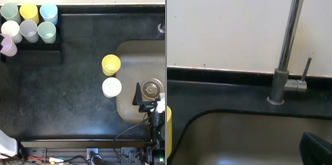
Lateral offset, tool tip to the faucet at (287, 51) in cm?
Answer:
right by 14.0
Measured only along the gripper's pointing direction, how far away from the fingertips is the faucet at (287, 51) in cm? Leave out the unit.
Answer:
28.8
